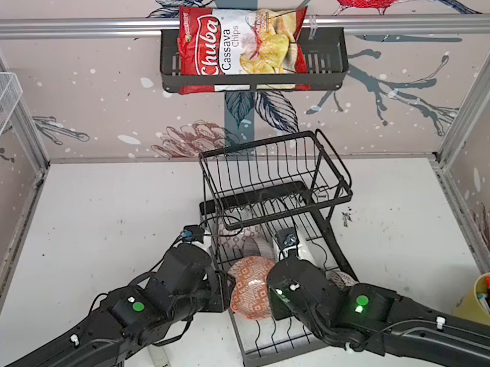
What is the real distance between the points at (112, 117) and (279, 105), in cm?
46.0
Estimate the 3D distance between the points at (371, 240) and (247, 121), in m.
0.462
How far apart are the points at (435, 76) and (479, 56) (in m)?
0.101
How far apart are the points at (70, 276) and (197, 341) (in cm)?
34.5
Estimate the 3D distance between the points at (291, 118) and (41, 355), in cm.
90.8
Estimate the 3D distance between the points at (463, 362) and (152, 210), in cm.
80.1
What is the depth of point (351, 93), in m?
1.121
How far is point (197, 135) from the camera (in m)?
1.221
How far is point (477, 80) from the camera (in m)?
1.068
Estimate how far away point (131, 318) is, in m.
0.558
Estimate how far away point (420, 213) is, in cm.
111.0
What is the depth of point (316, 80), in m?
0.940
